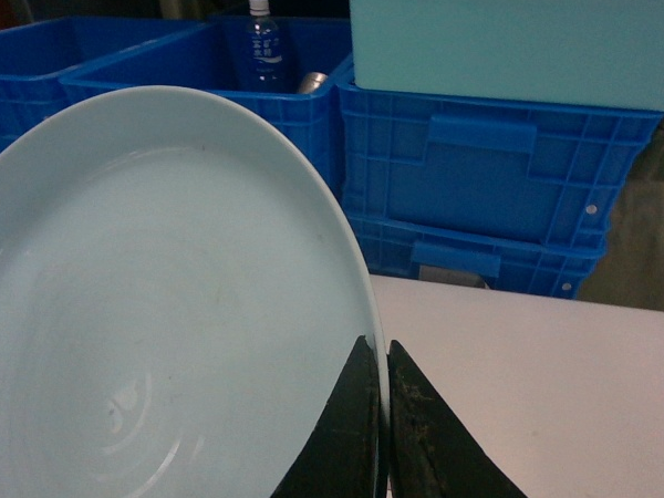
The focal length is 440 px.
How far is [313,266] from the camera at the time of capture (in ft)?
0.37

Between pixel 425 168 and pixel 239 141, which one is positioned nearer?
pixel 239 141

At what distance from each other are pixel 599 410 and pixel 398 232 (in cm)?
27.6

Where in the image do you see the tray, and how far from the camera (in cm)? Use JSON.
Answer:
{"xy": [164, 310], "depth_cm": 13.2}

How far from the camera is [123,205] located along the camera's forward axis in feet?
0.47

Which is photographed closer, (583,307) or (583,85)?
(583,85)

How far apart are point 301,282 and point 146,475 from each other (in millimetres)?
67

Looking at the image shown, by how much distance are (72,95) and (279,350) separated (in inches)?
21.33

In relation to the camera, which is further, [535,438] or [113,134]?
[535,438]

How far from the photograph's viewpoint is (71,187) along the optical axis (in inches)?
5.75

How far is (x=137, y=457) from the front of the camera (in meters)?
0.12

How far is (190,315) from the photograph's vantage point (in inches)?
5.05

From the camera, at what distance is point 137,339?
133 millimetres

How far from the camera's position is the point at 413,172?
1.650 feet

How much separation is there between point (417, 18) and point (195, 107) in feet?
1.15

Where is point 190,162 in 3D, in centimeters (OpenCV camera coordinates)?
(-4.3, -2.6, 13.4)

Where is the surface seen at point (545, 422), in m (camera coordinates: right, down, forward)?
(0.186, 0.152, 0.383)

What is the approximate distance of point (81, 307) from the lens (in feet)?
0.47
